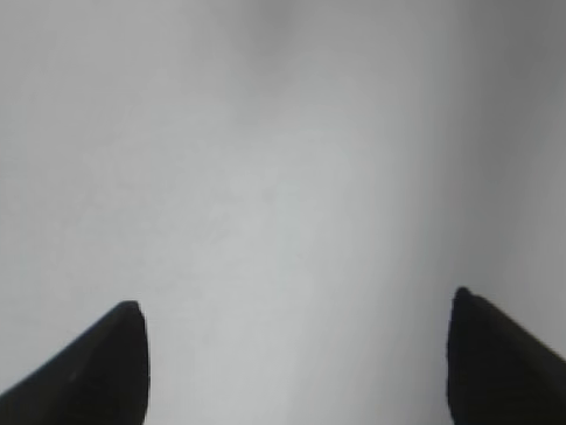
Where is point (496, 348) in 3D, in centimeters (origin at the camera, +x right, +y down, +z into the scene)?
(3.5, 2.3, 9.4)

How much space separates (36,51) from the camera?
224mm

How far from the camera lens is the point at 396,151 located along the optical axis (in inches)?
8.94

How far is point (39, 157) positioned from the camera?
236 mm

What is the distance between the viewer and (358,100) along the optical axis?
0.728 ft

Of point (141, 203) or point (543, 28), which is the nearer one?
point (543, 28)

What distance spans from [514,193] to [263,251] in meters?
0.106

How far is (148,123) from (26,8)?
0.196ft

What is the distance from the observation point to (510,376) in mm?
89

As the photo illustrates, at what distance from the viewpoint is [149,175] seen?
23.6cm

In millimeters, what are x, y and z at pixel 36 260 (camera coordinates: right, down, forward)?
(-105, 21, 251)

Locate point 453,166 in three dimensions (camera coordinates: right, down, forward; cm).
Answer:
(6.8, -1.8, 22.8)

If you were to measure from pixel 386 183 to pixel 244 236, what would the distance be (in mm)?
63

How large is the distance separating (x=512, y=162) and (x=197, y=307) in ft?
0.477

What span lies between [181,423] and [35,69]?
6.63 inches

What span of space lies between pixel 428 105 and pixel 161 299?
0.457 ft

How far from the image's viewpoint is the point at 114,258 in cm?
24.8

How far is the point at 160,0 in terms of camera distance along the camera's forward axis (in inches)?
8.48

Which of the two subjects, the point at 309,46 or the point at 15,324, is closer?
the point at 309,46

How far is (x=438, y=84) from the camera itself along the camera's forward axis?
0.218 metres

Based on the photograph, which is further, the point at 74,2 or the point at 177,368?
the point at 177,368

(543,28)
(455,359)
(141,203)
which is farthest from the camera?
(141,203)

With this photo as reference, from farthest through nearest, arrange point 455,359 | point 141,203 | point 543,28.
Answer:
point 141,203
point 543,28
point 455,359
